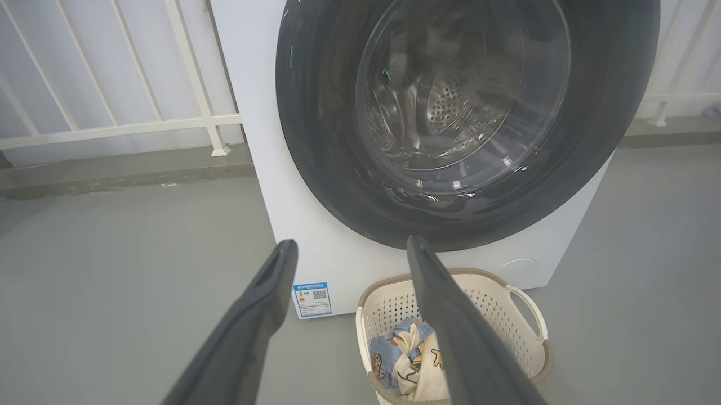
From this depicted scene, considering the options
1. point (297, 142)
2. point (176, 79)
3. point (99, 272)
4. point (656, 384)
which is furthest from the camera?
point (176, 79)

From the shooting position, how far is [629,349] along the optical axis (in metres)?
0.530

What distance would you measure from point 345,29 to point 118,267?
2.939 feet

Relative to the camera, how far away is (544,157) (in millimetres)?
439

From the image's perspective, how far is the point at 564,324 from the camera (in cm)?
58.9

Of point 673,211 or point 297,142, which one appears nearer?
point 297,142

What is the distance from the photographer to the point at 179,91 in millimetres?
1041

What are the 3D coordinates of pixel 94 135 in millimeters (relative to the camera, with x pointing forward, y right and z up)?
(1056, -1025, 236)

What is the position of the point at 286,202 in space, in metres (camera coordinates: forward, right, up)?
(0.448, -0.114, -0.012)

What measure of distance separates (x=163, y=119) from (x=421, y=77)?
1106 millimetres

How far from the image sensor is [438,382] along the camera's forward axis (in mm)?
445

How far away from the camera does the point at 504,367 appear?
0.206 feet

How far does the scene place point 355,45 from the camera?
13.25 inches

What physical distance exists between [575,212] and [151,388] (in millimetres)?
877

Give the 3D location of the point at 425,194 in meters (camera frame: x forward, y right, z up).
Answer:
(0.464, 0.110, 0.002)

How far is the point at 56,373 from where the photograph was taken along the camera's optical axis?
529mm

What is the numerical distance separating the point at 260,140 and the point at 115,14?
973 millimetres

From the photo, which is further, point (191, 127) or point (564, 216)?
point (191, 127)

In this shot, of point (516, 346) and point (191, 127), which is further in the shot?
point (191, 127)

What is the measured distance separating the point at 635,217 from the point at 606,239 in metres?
0.198

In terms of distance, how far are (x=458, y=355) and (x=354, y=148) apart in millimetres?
355

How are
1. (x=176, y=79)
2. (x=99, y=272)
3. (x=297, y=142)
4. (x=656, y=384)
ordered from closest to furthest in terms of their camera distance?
1. (x=297, y=142)
2. (x=656, y=384)
3. (x=99, y=272)
4. (x=176, y=79)

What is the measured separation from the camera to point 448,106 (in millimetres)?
444
